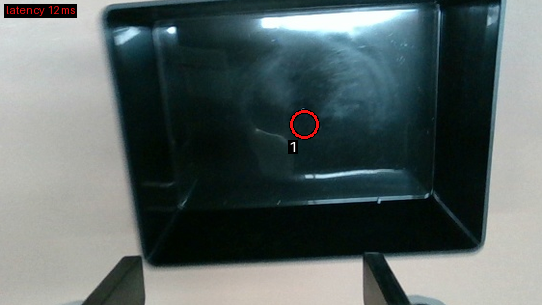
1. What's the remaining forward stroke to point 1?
Along where the gripper points, the separation between its tips and point 1 is 261 millimeters.
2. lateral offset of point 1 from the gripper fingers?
To be in line with point 1, the fingertips should slide 44 millimeters to the right.
